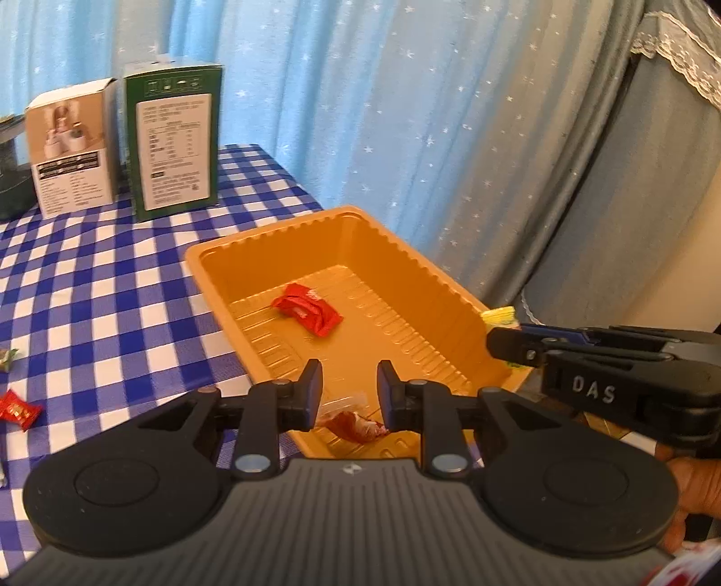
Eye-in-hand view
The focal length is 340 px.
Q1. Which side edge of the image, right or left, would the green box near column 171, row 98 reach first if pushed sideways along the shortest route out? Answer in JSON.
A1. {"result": "left"}

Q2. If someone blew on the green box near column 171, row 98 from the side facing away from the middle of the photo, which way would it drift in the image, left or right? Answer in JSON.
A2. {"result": "right"}

